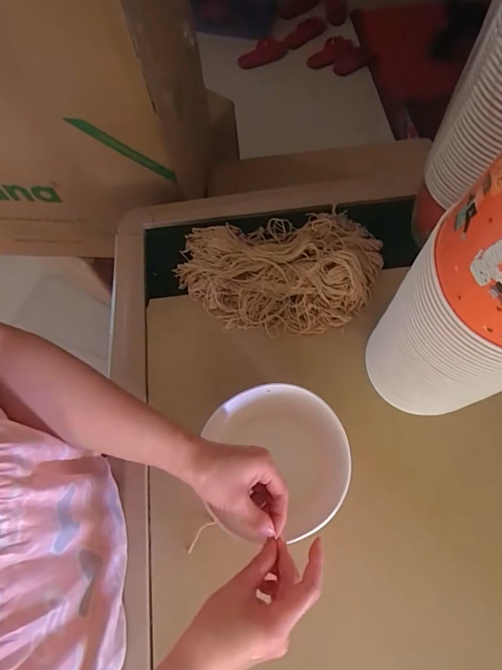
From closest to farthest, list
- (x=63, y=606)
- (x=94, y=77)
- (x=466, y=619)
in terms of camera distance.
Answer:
(x=63, y=606), (x=466, y=619), (x=94, y=77)

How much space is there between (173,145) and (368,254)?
0.405m

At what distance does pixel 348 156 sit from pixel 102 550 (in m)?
1.088

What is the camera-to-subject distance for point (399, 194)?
27.16 inches

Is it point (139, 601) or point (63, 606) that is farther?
point (139, 601)

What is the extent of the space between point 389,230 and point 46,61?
55.1 centimetres

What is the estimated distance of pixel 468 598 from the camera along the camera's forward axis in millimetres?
521

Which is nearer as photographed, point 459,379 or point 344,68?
point 459,379

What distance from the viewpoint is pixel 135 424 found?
1.311ft

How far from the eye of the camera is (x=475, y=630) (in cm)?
50.6

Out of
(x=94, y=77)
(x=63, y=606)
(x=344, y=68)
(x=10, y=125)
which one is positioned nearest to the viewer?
(x=63, y=606)

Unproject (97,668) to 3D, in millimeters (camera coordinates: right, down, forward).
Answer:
(-132, 288, 390)

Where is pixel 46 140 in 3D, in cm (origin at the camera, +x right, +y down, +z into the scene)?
(-33.5, -32.6, 68.7)

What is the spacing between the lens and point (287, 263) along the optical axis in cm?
62.1

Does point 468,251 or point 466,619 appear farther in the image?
point 466,619

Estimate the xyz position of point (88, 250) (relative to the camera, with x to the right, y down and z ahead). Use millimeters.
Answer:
(-384, -209, 1005)

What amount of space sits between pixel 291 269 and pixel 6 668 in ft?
1.659

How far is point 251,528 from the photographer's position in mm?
401

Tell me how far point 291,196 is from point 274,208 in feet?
0.126

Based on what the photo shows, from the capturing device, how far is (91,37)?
0.509 metres

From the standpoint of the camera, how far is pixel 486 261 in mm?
271

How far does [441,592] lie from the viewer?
0.532m

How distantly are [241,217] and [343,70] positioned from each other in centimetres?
167.4
